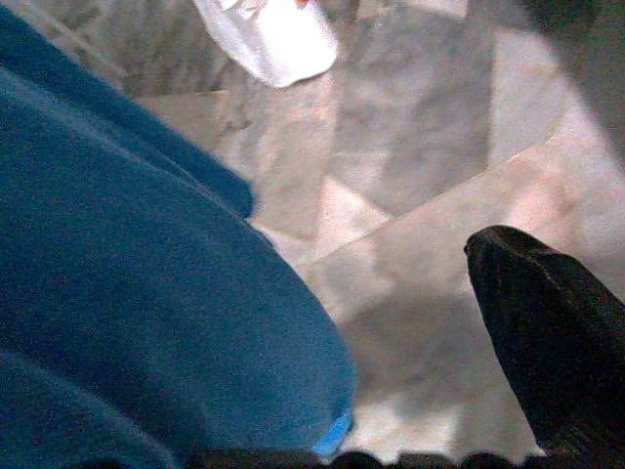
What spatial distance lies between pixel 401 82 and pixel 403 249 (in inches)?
14.18

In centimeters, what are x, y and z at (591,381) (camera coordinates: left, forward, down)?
(-4.4, 6.2, 2.4)

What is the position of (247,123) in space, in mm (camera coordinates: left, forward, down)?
(149, 911, -248)

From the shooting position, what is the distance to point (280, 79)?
35.85 inches

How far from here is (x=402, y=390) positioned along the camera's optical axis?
616 millimetres

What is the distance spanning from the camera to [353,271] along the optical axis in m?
0.71

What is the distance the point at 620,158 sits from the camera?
63.4 centimetres

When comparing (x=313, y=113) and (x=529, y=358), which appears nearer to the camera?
(x=529, y=358)

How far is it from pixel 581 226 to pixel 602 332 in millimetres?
674

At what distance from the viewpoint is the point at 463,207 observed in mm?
684

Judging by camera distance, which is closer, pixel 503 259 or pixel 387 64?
pixel 503 259

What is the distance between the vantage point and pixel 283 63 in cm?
84.5

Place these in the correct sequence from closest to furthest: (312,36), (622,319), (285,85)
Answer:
1. (622,319)
2. (312,36)
3. (285,85)

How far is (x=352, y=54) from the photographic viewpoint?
0.88m

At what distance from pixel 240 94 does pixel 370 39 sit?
0.33 m

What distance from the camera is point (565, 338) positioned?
0.220 ft

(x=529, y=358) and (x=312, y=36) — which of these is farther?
(x=312, y=36)

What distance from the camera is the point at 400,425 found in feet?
1.97

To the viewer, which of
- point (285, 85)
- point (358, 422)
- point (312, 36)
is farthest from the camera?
point (285, 85)

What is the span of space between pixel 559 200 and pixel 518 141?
0.13m

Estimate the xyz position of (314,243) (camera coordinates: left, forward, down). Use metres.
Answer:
(-0.005, 0.751, 0.024)

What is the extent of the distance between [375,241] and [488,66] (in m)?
0.41

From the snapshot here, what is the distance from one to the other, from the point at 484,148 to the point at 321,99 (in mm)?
358
